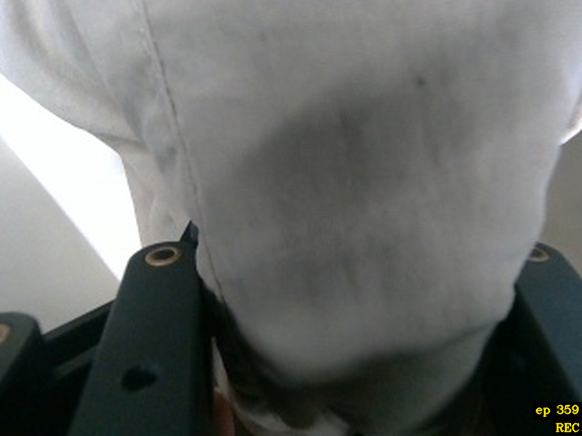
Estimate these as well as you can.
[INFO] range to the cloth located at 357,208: 61 millimeters
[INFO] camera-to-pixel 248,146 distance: 62 millimeters
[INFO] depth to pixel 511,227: 62 millimeters
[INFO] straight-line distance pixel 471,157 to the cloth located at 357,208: 19 millimeters
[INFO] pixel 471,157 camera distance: 59 millimeters
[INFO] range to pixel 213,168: 64 millimeters
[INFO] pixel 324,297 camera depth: 64 millimeters
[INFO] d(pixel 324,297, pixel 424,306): 16 millimeters
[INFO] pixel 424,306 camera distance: 63 millimeters
